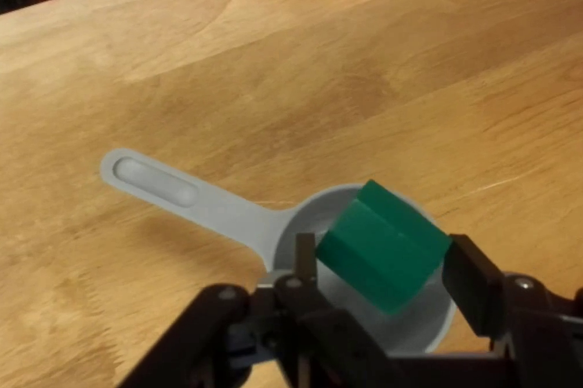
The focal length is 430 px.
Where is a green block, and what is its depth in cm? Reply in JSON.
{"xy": [382, 248], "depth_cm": 15.8}
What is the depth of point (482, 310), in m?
0.134
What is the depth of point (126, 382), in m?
0.086
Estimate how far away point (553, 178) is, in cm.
27.7
